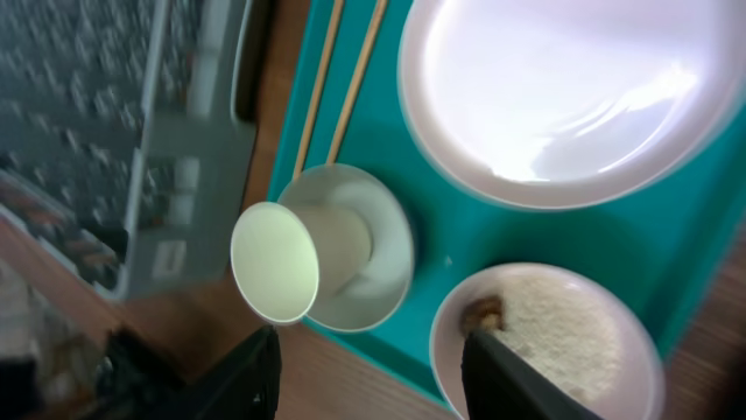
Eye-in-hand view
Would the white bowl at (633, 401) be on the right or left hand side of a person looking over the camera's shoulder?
Right.
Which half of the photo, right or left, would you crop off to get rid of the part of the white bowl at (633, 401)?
Right.
